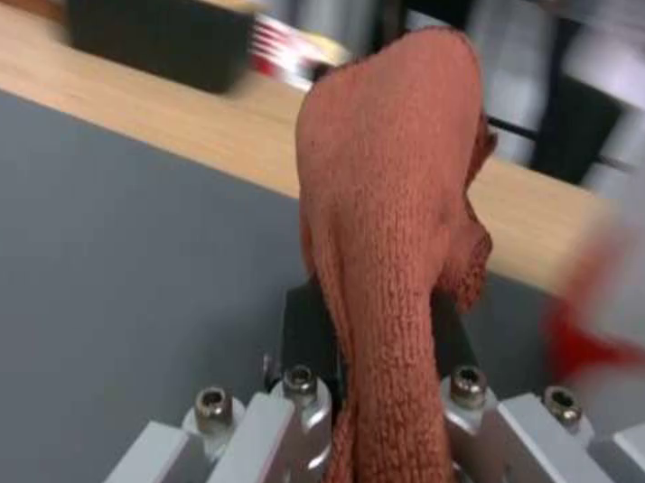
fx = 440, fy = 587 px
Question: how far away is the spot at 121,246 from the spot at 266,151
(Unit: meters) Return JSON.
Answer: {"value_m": 0.176}

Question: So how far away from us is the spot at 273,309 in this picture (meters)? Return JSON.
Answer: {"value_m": 0.298}

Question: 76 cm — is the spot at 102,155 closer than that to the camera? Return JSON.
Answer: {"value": true}

